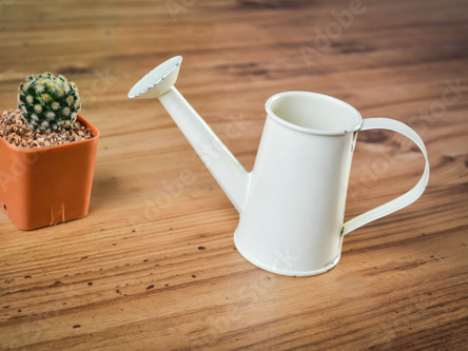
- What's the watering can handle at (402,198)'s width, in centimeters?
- ~4.9 cm
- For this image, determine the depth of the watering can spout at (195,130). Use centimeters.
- ~48.7 cm
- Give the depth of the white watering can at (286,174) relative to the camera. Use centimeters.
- ~46.7 cm
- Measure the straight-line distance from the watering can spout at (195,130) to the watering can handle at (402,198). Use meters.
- ~0.126 m
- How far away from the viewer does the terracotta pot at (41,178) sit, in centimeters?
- ~48.7 cm
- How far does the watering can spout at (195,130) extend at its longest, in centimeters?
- ~9.2 cm
